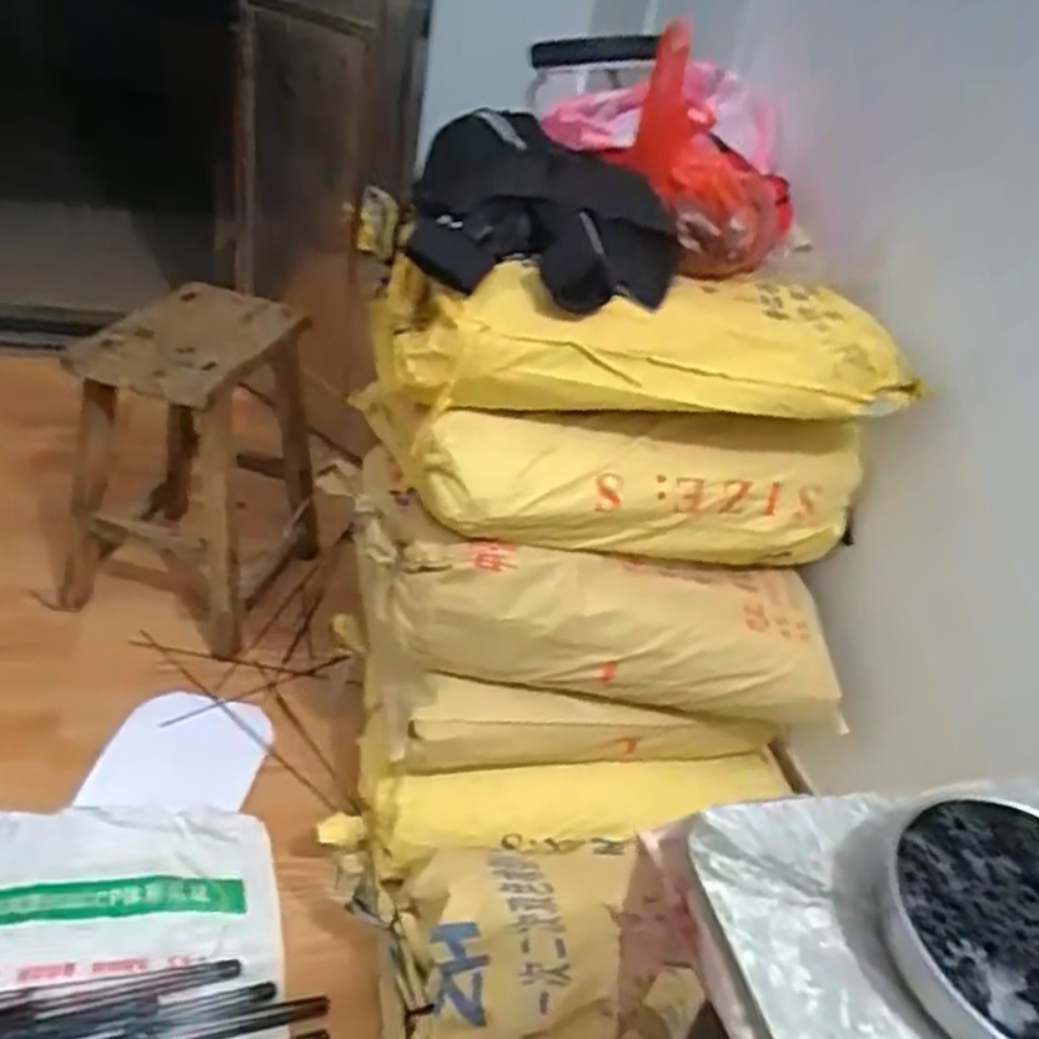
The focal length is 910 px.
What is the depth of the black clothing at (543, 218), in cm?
104.6
